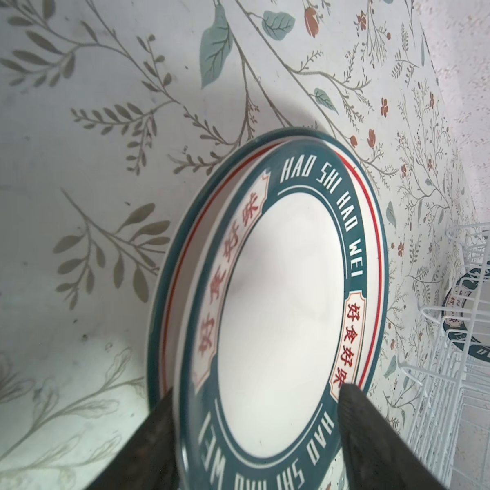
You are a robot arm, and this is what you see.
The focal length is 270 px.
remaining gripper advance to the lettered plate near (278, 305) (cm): 6.1
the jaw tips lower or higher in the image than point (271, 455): higher
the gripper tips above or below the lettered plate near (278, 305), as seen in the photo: below
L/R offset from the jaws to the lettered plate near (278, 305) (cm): right: 0.9
